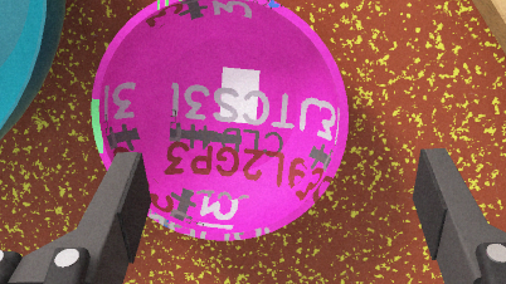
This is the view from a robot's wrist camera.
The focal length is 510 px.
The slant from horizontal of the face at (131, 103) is 45 deg.
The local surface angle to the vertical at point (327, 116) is 35 deg.
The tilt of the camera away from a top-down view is 17 deg.
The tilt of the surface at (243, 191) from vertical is 51 deg.
